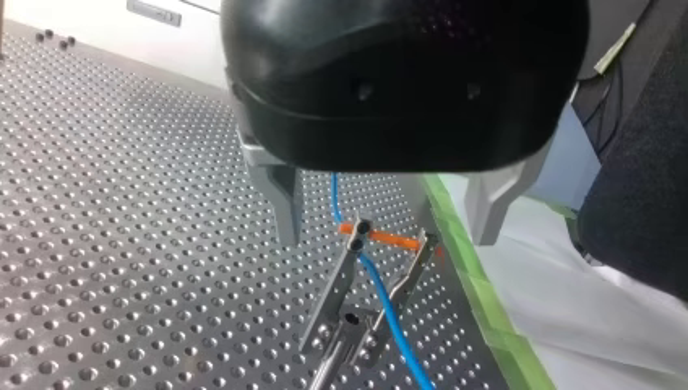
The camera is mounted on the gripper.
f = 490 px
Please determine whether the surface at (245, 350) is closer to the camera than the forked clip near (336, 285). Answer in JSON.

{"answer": false}

